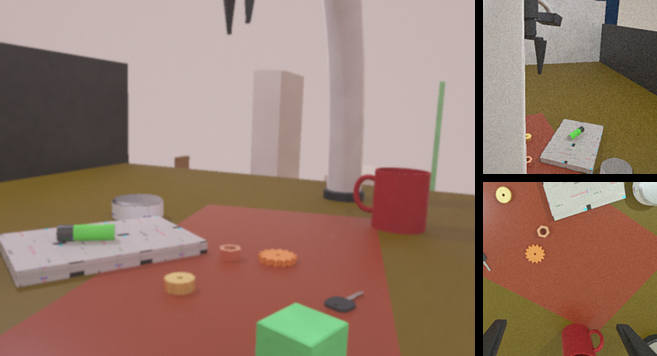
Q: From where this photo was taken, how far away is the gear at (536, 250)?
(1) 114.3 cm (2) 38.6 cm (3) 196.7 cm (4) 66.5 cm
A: 2
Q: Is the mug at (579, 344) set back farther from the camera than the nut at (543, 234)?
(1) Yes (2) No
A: 1
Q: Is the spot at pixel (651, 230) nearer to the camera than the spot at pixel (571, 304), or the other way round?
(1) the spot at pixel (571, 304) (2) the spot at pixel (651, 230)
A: 2
